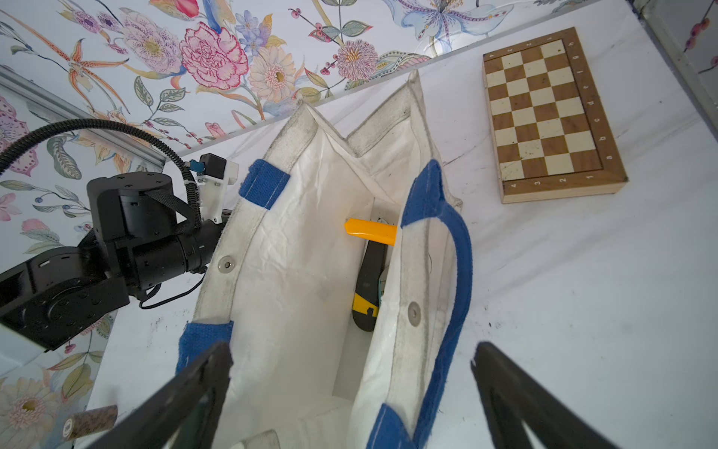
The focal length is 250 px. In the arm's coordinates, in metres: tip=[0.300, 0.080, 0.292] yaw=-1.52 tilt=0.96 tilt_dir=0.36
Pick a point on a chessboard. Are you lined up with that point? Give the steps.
Chessboard: pixel (554, 144)
Where the gripper would land if lowered vertically: (400, 351)
Gap right in the picture ≈ 0.181 m
Gap up in the picture ≈ 0.223 m
Picture right, in the arm's axes = (cos(yaw), sin(yaw)) = (cos(-1.52), sin(-1.52)) = (0.051, -0.999)
Picture up, in the arm's axes = (-sin(yaw), cos(yaw)) = (0.999, 0.051)
Move = gap right · picture right + gap up · picture up = 0.181 · (0.051, -0.999) + 0.223 · (0.999, 0.051) = (0.232, -0.169) m
Target = tip + move = (0.300, 0.080) + (0.232, -0.169) = (0.532, -0.089) m
Length of the move = √(0.232² + (-0.169)²) = 0.287 m
Lined up (within 0.02 m)? 0.287 ≥ 0.02, so no
